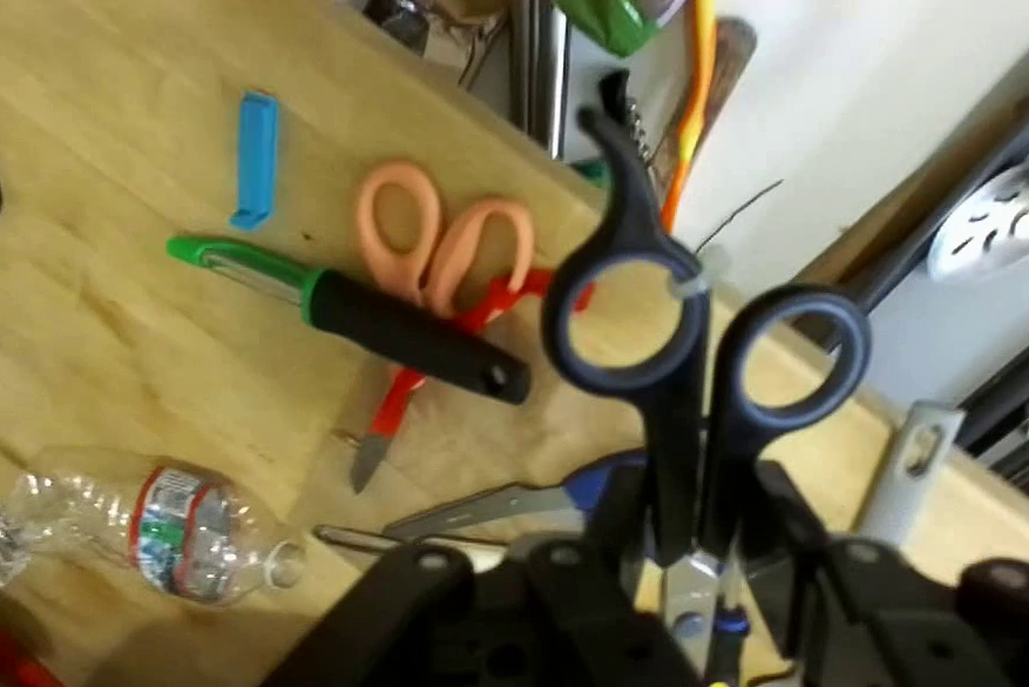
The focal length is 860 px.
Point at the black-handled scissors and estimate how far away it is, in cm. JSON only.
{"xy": [659, 383], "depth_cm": 15.3}
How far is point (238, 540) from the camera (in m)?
0.525
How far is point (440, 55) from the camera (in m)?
0.494
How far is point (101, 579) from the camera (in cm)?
63.1
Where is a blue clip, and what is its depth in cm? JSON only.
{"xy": [258, 107], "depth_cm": 37.8}
